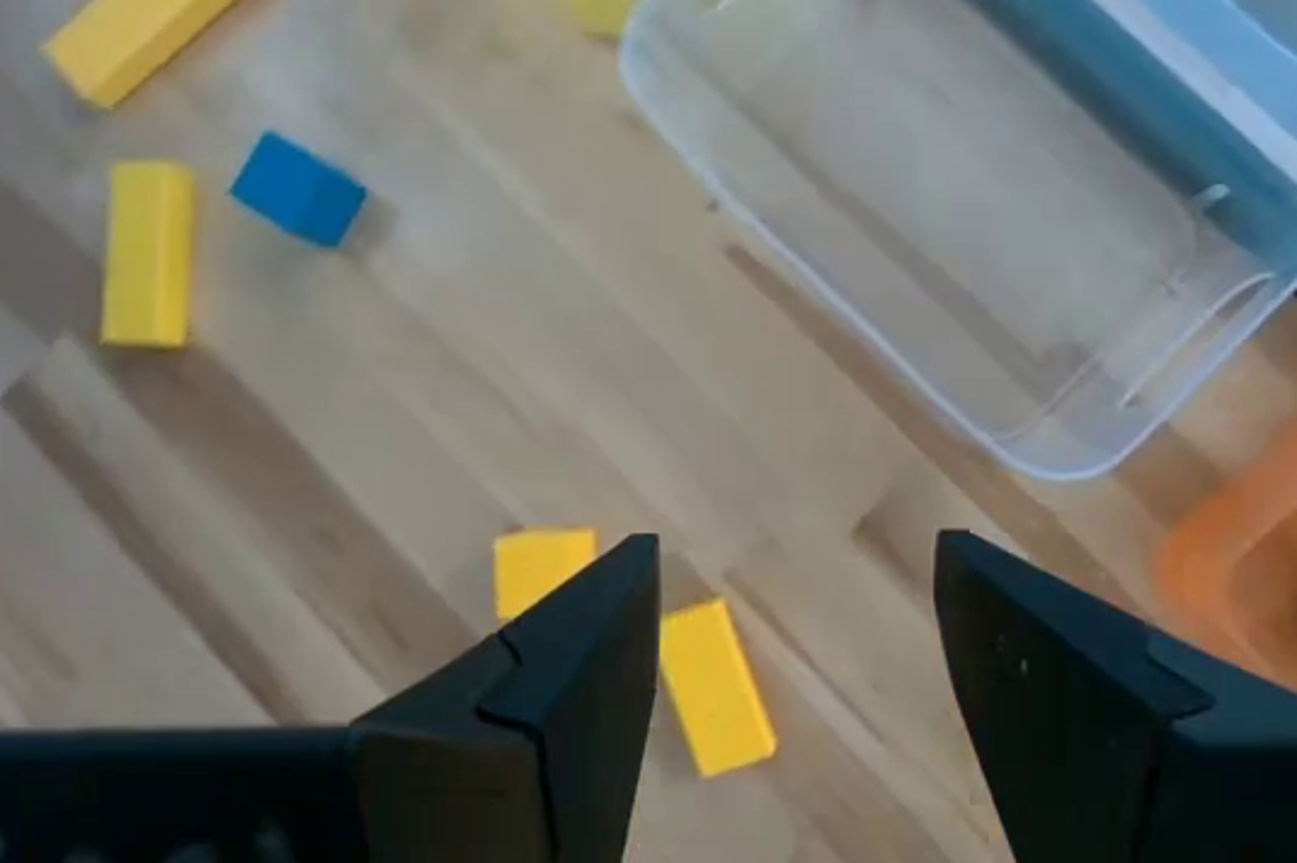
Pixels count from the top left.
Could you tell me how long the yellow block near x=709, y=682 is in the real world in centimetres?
6.0
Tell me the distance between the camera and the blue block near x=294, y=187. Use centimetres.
30.2
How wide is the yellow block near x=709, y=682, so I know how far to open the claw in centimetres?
3.0
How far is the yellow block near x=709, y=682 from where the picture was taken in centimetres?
29.5
